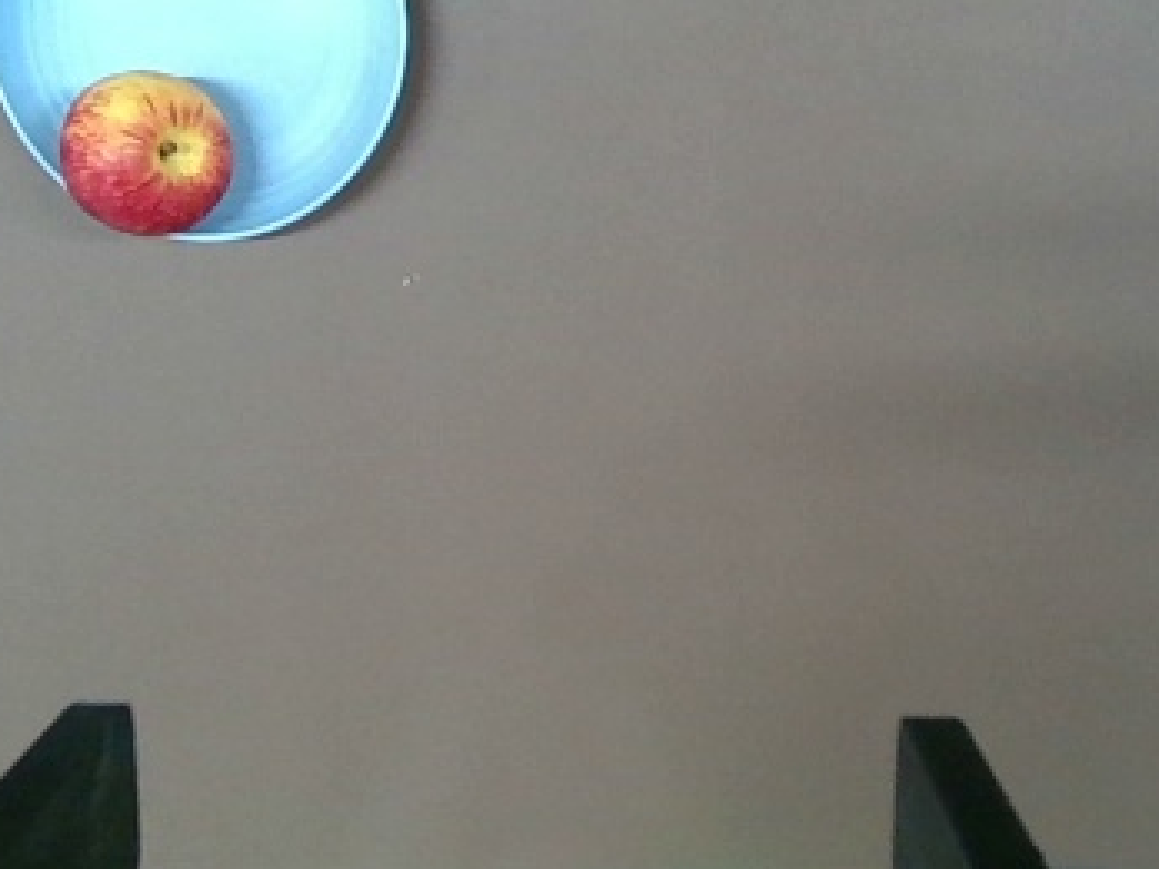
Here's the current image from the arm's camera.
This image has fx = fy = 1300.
Query: Turning the photo upside down by flipping it top to bottom, on which side would the apple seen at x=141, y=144 appear, right or left?
Result: left
Query: Where should a highlight box go to cover the apple, left or right?
Result: left
